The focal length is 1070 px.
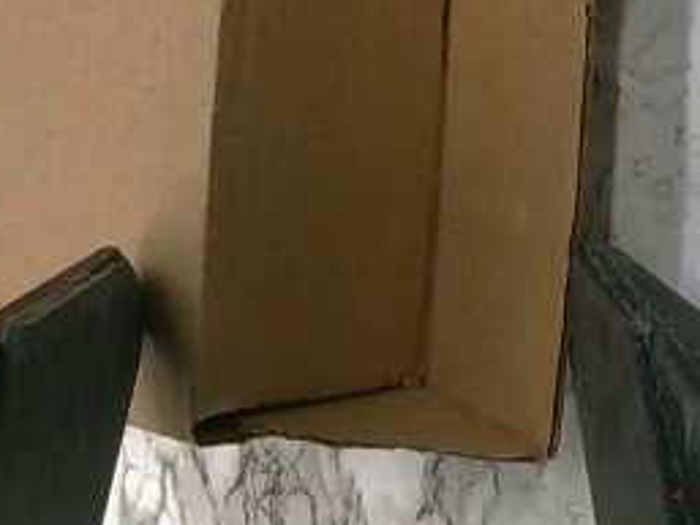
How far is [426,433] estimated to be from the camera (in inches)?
6.48

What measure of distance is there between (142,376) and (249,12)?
0.175ft

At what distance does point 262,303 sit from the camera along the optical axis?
15.5cm

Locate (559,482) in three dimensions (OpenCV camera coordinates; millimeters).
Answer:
(34, 35, 174)

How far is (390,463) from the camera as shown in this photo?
0.195 metres

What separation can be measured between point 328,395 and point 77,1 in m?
0.072

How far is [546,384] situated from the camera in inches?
6.54

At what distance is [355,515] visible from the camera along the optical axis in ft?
0.656

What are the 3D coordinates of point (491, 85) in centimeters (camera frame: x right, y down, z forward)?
(2.3, -2.9, 17.0)

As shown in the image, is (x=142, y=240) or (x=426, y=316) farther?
(x=426, y=316)

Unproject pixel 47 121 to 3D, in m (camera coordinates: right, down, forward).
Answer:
(-0.047, -0.022, 0.166)

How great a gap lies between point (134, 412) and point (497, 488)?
62 mm

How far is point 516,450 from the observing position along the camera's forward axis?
0.541 feet

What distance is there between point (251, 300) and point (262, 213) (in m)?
0.012

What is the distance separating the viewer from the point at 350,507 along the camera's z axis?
0.659ft

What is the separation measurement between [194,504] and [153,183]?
0.316 ft

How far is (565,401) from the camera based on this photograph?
17.1 cm

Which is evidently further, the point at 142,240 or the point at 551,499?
the point at 551,499

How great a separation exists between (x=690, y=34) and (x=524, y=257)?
0.140ft

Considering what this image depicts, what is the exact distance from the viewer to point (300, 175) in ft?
0.515

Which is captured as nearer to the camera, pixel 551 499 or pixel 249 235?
pixel 249 235
